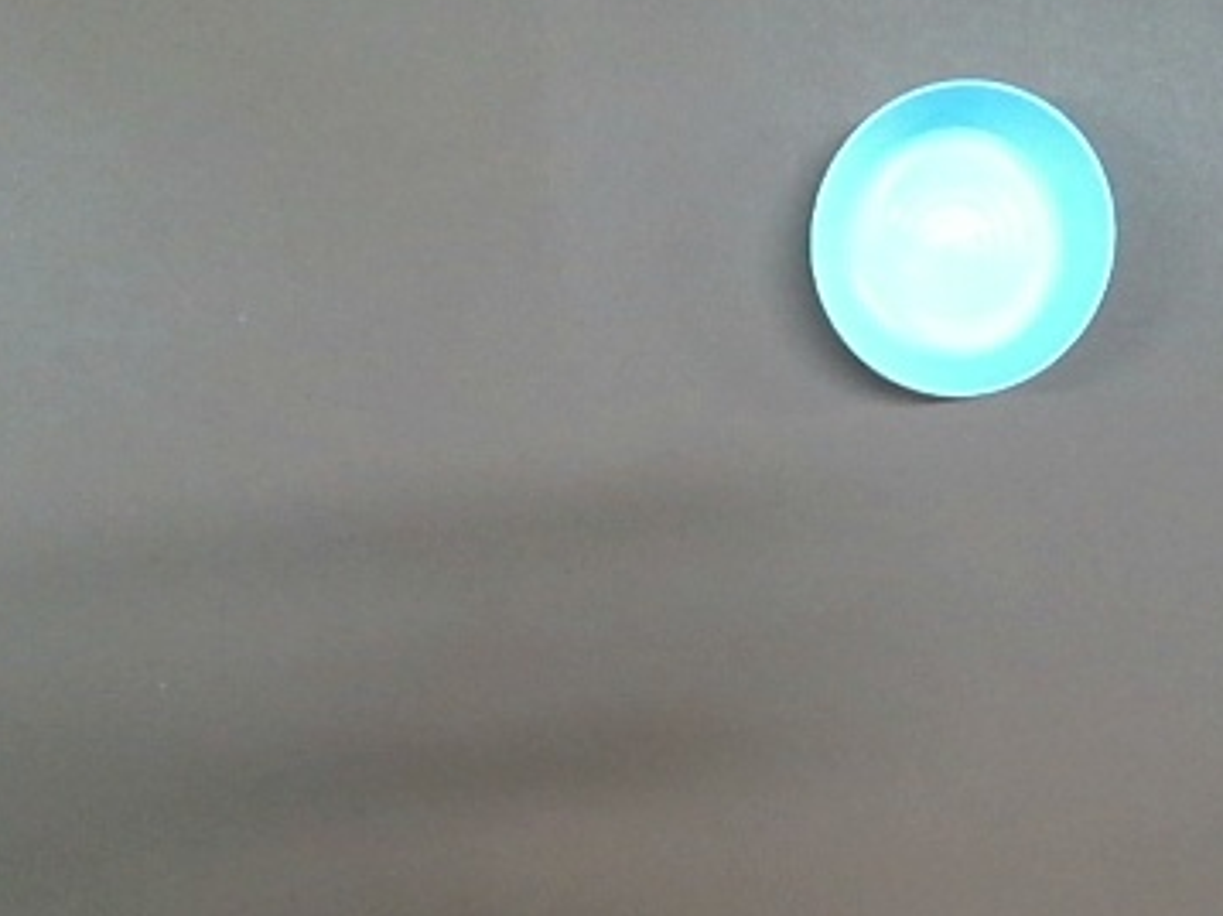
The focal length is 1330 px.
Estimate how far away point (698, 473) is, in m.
0.586
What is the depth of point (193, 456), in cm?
59.1
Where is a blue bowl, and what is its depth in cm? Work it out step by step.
Pixel: (968, 234)
Opposite edges: (963, 83), (963, 398)
Size in the image = 398 − 83 = 315 px
Physical size ≈ 12.4 cm
Distance = focal length × physical size ÷ size in the image = 1330 × 12.4 ÷ 315 = 52.4 cm
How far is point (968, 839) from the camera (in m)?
0.628
